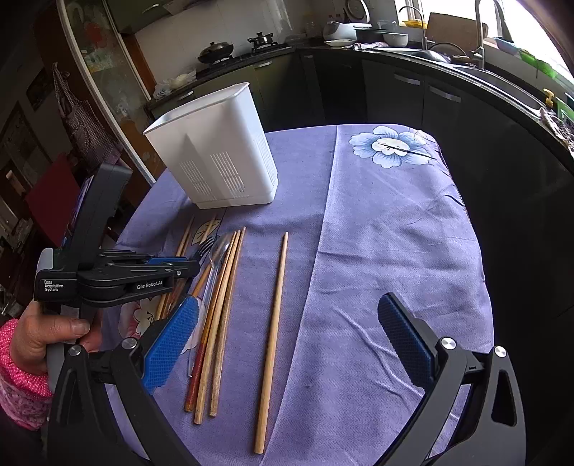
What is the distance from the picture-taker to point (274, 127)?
1.79m

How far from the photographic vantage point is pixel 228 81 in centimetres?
129.5

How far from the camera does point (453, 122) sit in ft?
1.54

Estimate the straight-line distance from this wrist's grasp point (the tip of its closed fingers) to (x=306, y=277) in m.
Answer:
0.10

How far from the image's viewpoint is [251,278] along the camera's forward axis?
0.787ft

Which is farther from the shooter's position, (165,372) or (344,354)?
(344,354)

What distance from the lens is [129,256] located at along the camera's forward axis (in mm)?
197

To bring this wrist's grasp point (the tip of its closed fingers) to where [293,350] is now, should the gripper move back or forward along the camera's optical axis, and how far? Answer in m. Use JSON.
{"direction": "forward", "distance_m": 0.053}

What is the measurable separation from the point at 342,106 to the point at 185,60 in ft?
5.12

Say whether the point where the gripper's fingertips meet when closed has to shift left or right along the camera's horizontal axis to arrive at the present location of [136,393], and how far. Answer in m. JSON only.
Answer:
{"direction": "left", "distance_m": 0.045}

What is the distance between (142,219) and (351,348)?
0.43 m

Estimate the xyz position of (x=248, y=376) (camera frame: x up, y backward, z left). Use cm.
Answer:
(-13.1, -17.5, 3.5)

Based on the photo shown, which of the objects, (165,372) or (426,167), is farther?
(426,167)

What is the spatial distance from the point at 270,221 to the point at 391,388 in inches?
9.18

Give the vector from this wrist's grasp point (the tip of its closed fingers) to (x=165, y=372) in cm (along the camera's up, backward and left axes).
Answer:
(-2.0, 6.0, 5.1)

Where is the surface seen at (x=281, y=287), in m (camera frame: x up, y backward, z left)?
(-0.052, -0.222, 0.004)

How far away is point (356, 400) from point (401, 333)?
0.11 meters

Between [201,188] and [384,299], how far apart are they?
0.27 meters

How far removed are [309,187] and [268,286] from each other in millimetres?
153

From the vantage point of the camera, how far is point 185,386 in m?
0.18

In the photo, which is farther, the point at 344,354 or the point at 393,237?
the point at 393,237

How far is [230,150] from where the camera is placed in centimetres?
23.3

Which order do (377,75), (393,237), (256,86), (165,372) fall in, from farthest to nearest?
1. (256,86)
2. (377,75)
3. (393,237)
4. (165,372)

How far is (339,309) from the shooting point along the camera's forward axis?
194 millimetres

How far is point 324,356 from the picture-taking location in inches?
6.73

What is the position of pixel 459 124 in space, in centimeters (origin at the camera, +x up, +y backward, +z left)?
(34.2, -45.2, -53.2)

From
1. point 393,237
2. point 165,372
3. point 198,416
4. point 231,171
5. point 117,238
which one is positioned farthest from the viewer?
point 117,238
